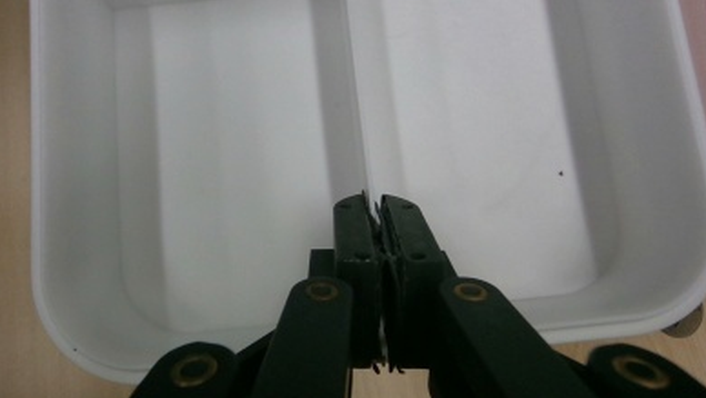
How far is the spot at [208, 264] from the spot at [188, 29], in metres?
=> Approx. 0.155 m.
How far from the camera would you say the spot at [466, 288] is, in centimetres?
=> Approx. 8.1 cm.
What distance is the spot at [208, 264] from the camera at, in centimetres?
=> Approx. 24.2 cm.
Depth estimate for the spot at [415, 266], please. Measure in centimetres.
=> Approx. 8.6 cm.
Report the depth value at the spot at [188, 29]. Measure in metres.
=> Approx. 0.258 m.
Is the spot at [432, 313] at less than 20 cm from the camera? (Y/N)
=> Y.
